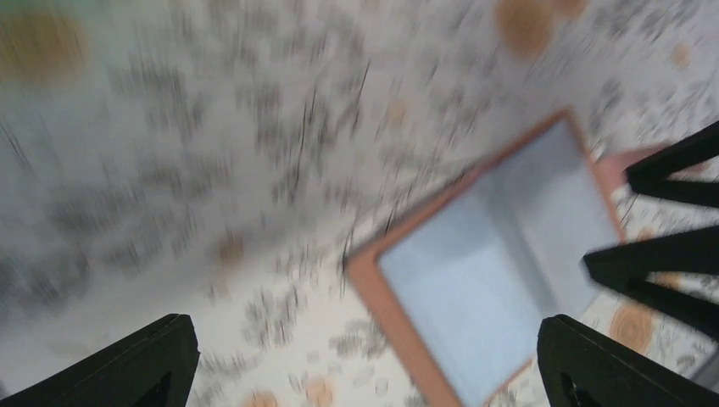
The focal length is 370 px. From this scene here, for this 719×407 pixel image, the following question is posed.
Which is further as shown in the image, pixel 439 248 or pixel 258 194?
pixel 439 248

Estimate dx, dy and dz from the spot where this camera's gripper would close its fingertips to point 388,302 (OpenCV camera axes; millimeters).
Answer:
(11, 13, 79)

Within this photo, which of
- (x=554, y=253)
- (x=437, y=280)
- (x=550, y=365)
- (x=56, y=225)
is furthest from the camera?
(x=554, y=253)

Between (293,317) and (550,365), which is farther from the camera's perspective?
(293,317)

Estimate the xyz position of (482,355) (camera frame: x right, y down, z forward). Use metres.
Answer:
(0.065, 0.081, 0.194)

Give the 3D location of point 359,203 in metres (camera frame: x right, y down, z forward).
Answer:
(-0.001, 0.001, 0.170)

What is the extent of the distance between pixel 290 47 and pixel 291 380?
14.5 centimetres

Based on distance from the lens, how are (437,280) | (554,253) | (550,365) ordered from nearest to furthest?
(550,365)
(437,280)
(554,253)

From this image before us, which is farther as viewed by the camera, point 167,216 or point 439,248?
point 439,248

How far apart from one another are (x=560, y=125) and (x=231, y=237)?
0.189 metres

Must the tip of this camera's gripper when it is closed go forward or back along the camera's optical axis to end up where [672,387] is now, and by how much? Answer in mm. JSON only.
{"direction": "back", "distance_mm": 38}

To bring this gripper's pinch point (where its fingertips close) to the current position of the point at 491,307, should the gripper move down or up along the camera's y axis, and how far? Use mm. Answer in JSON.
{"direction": "down", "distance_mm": 22}

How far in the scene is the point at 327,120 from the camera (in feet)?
0.537

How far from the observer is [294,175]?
0.522ft

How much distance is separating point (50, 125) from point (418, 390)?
0.191 meters

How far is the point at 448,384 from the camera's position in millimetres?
186

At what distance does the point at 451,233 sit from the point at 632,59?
17.3 centimetres

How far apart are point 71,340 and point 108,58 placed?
0.104m

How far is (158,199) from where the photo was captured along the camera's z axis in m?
0.141

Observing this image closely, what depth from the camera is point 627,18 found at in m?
0.230

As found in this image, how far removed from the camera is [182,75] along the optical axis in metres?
0.143

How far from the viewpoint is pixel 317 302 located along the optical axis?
0.535ft

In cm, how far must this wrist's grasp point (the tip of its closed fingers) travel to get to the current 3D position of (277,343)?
7.7

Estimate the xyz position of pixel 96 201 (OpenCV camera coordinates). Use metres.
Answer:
(-0.098, 0.000, 0.134)

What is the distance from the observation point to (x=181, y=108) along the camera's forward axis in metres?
0.143

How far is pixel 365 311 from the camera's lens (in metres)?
0.171

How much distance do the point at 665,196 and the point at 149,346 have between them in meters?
0.214
